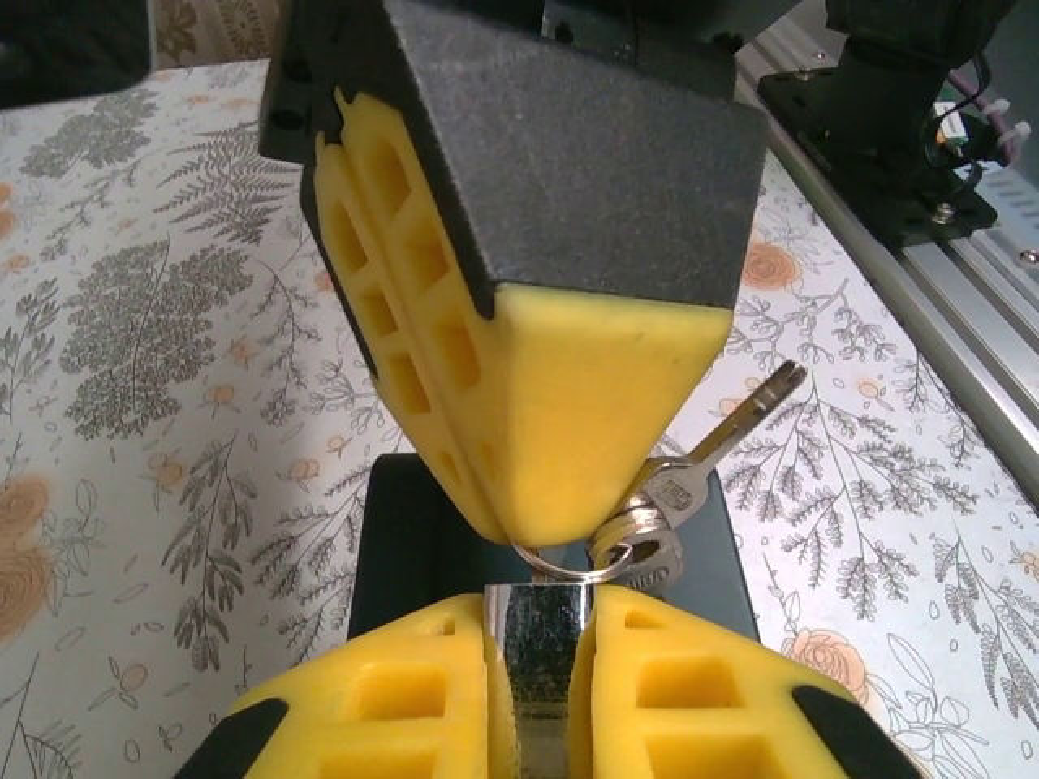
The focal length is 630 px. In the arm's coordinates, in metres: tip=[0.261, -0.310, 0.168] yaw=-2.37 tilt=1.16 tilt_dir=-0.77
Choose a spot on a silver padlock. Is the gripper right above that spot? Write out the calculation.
Silver padlock: at (538, 636)
Spot straight below the gripper: (537, 621)
Offset right in the image: about 0.001 m
Offset up in the image: about -0.008 m
Image right, in the arm's axes = (cos(yaw), sin(yaw)) = (cos(-2.37), sin(-2.37)) = (-0.717, -0.697)
Image up, in the arm's axes = (-sin(yaw), cos(yaw)) = (0.697, -0.717)
Move = offset right * image right + offset up * image up = 0.001 * (-0.717, -0.697) + (-0.008) * (0.697, -0.717) = (-0.006, 0.005) m
New position = tip + move = (0.261, -0.310) + (-0.006, 0.005) = (0.255, -0.305) m
Length of the move = sqrt((-0.006)^2 + 0.005^2) = 0.008 m
Lined up (within 0.02 m)? 0.008 < 0.02, so yes
